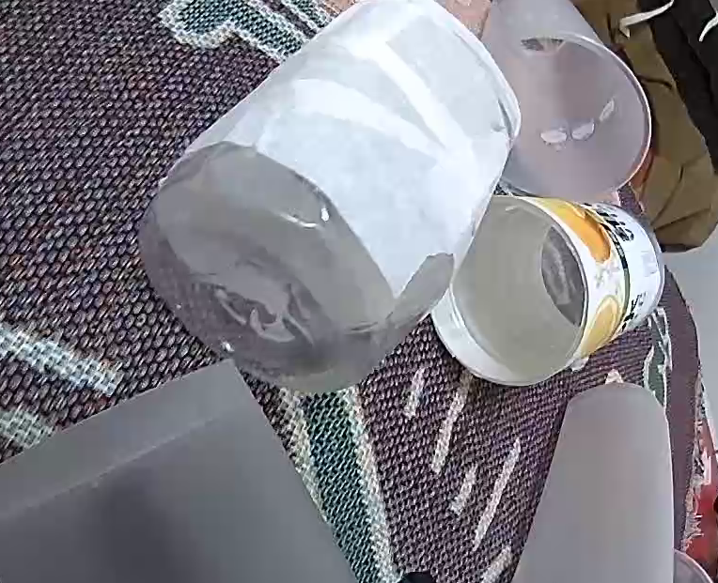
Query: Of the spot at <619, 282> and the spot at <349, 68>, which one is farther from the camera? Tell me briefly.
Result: the spot at <619, 282>
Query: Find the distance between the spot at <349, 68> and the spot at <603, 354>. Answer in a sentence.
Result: The distance is about 26.4 cm.
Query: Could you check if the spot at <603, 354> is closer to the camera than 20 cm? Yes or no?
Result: no
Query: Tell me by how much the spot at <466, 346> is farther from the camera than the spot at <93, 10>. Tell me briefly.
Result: Approximately 5.5 cm.
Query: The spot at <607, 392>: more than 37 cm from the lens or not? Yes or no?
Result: no
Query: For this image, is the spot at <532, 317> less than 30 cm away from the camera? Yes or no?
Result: yes
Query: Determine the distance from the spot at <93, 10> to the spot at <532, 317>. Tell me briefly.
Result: Just about 16.1 cm.
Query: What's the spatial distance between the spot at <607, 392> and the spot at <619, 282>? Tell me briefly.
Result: Around 7.2 cm.
